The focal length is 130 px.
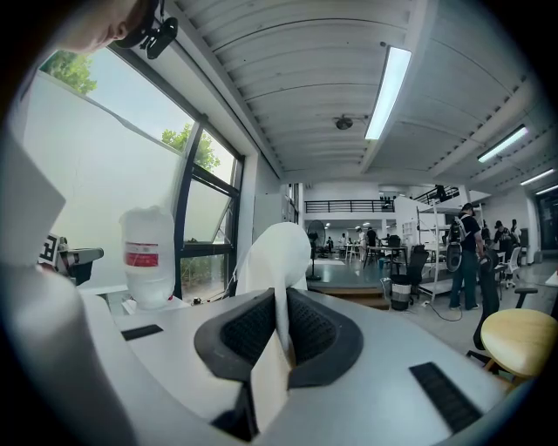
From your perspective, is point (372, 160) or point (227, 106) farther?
point (372, 160)

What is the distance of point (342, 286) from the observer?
2.59 m

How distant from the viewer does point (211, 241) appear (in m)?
1.66

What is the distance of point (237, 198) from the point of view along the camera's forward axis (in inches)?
76.16

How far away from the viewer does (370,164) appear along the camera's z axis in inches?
87.52

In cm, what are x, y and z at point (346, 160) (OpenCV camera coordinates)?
(140.9, -137.8, 249.8)

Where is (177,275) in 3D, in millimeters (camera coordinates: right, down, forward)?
(-943, 466, 971)

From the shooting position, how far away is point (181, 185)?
102.9 cm

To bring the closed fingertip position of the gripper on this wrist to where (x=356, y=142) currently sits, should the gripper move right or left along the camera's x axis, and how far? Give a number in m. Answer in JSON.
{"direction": "right", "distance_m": 1.325}

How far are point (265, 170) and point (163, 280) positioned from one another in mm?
2234

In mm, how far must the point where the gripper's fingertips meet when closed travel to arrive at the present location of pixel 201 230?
1679

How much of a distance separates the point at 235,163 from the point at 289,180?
1.45 meters

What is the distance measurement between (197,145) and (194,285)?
1.60m

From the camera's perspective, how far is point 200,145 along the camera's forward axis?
1298mm

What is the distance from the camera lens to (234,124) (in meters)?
1.36

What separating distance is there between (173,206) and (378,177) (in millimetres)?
3635

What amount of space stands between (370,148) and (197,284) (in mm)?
3391

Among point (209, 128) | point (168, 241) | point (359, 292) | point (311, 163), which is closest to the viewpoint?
point (168, 241)

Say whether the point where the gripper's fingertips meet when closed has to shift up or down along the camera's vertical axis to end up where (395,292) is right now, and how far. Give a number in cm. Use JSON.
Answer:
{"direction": "down", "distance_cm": 116.1}

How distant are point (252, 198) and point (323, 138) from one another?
157.1 centimetres

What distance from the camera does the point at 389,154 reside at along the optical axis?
1993 millimetres

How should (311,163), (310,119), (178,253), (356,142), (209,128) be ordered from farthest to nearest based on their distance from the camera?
(311,163) > (356,142) > (310,119) > (209,128) > (178,253)

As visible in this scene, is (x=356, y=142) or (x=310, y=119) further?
(x=356, y=142)

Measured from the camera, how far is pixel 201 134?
1.17 m

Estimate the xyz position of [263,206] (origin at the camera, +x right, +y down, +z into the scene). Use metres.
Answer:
(-0.243, -0.262, 1.826)

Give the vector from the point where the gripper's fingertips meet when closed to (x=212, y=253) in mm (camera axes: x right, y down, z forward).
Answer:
(-816, 288, 1346)

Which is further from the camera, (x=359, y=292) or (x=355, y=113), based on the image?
(x=359, y=292)
